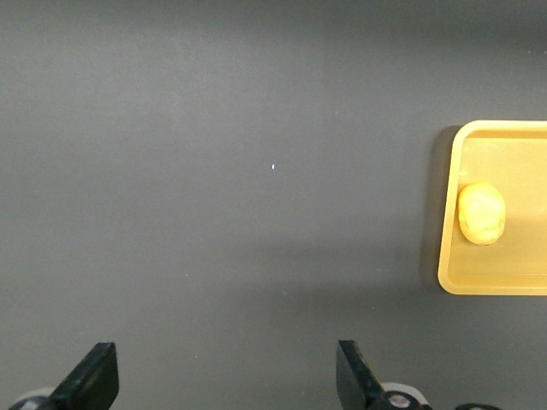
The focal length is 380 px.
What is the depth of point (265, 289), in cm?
61.3
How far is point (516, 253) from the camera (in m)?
0.597
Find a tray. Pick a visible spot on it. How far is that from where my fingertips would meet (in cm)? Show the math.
Where the fingertips would meet: pixel (228, 366), depth ≈ 16.4 cm
Tray: pixel (513, 155), depth ≈ 56.5 cm
Forward = object depth - fingertip depth = 56.5 - 16.4 = 40.1 cm
Right of the fingertips ≈ 40.7 cm
Down from the fingertips ≈ -16.5 cm
Distance = √(forward² + right² + down²) = √(40.1² + 40.7² + (-16.5)²) = 59.5 cm
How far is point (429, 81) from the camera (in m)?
0.546
